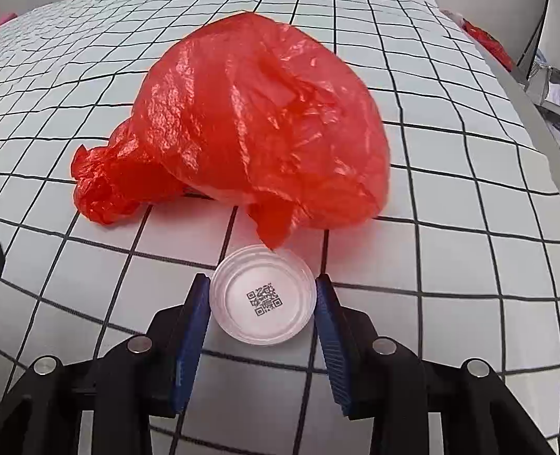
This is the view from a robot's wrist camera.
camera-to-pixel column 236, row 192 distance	3.6 inches
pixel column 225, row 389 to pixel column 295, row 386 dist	1.1 inches
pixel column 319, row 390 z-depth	4.6 inches
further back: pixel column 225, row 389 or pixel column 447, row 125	pixel column 447, row 125
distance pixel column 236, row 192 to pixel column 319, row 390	3.3 inches
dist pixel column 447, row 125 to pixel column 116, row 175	8.3 inches
